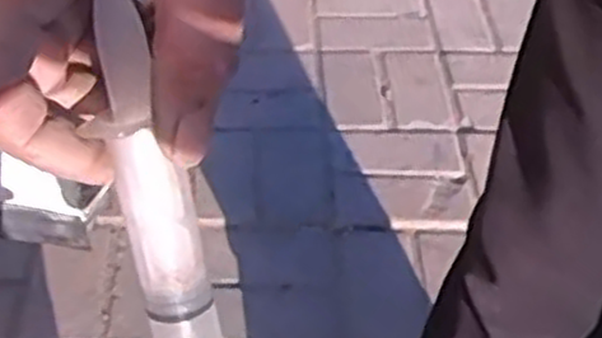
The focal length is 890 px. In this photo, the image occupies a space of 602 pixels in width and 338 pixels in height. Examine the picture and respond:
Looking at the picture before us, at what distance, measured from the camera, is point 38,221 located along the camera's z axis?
0.78 m

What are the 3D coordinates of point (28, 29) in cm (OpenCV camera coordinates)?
(-6.7, -3.4, 21.9)

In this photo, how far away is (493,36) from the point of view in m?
1.65

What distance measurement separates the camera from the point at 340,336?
1.16 m

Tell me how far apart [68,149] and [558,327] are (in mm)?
466

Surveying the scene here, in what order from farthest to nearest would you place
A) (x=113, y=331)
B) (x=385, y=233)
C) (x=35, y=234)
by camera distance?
(x=385, y=233), (x=113, y=331), (x=35, y=234)

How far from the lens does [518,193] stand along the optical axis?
57.1 centimetres

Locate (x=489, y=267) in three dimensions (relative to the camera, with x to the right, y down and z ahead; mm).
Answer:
(127, 67, 608)

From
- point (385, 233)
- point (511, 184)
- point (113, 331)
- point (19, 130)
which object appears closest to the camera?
point (19, 130)

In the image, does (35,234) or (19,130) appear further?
(35,234)

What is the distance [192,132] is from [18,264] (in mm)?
939

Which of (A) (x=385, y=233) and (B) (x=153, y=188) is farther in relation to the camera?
(A) (x=385, y=233)

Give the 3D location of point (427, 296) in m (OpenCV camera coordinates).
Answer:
(0.169, 0.173, 1.208)

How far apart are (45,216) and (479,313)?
15.14 inches

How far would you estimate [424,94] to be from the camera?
5.033 feet

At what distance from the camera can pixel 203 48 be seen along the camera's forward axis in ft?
0.73

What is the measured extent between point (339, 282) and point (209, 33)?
0.99m

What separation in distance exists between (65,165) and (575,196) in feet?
1.28

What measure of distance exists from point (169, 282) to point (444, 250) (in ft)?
3.32

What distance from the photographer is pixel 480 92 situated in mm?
1472

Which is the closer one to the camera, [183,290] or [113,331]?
[183,290]

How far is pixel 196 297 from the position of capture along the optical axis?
0.26 meters

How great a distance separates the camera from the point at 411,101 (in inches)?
60.10
